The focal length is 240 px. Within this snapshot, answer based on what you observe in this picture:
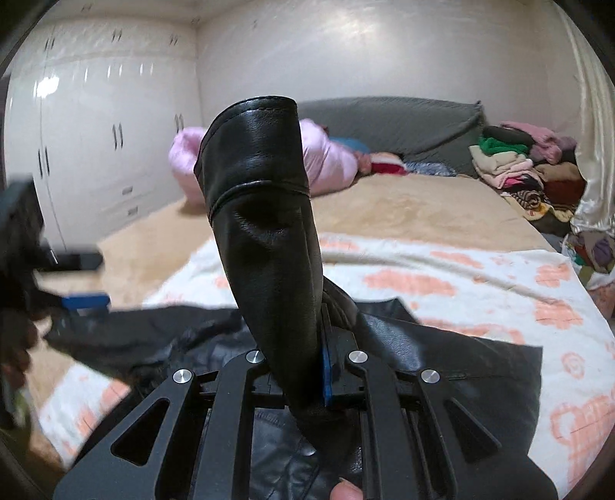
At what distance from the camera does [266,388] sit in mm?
70

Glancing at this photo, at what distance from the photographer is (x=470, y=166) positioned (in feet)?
4.611

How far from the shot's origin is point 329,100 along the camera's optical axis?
175.7cm

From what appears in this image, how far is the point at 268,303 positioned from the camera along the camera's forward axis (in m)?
0.072

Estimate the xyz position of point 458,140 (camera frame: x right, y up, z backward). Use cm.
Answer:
(117.4, 85.6, -138.5)

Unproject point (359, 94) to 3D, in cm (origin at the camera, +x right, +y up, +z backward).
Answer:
(47.2, 138.8, -170.1)

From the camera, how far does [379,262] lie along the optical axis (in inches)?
18.82

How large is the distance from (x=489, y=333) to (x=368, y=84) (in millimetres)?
2107

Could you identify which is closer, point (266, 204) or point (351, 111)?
point (266, 204)

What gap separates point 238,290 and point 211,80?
303.0 centimetres

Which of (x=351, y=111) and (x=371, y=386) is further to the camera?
(x=351, y=111)

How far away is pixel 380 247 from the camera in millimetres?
517

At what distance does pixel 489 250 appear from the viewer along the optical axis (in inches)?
19.24

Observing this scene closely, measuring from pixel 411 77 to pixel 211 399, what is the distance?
227.3 cm

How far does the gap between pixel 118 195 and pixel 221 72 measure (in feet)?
5.741

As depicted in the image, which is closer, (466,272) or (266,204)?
(266,204)

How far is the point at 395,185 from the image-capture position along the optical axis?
3.798ft

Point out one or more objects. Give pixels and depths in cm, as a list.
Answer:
- jacket sleeve (261, 215): 7.3 cm
